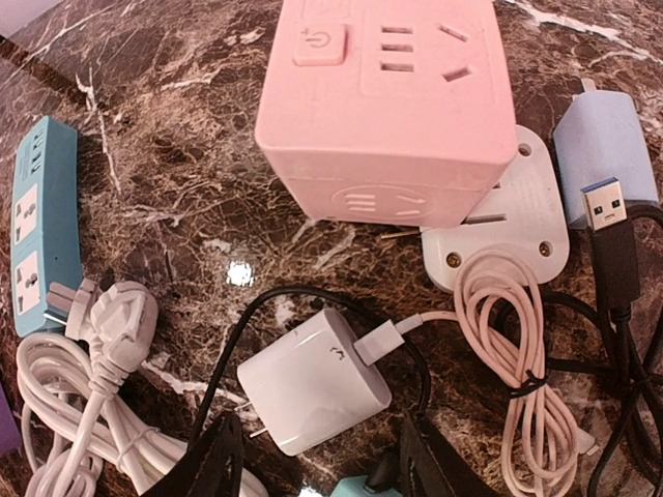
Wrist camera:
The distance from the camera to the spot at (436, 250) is 12 cm.
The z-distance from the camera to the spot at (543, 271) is 11 cm.
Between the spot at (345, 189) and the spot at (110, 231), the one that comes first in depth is the spot at (345, 189).
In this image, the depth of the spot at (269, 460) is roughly 14 cm.
